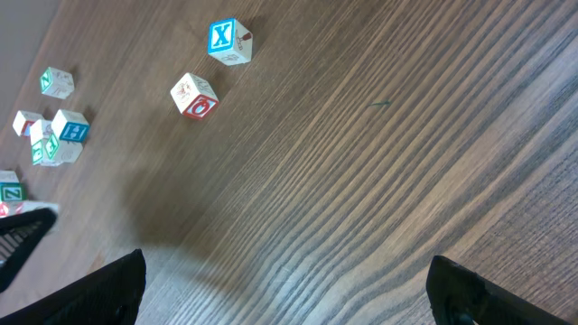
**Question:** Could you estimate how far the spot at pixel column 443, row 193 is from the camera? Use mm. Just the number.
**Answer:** 200

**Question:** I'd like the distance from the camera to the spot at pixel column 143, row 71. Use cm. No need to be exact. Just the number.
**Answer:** 36

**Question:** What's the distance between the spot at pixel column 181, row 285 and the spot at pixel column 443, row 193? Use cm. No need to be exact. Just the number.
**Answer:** 26

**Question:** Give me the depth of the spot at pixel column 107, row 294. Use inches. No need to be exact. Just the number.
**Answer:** 3

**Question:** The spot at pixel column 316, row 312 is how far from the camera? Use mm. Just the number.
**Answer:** 233

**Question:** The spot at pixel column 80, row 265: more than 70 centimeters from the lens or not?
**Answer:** no

